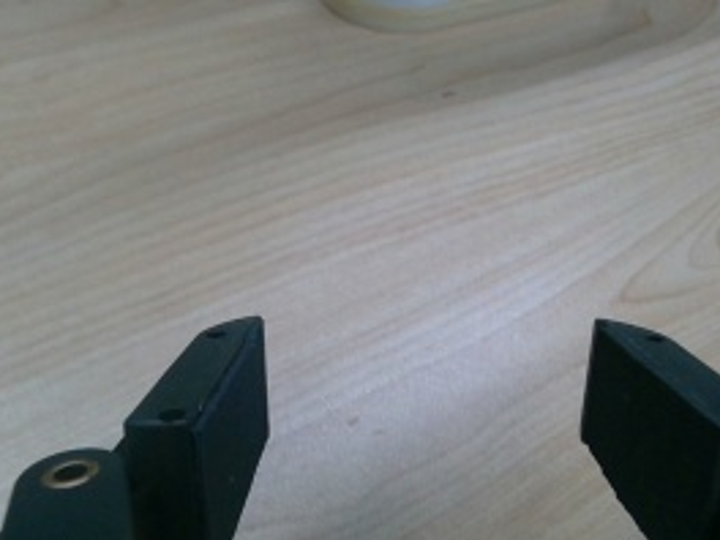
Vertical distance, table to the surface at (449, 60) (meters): 0.000
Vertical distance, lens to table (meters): 0.125
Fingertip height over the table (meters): 0.032
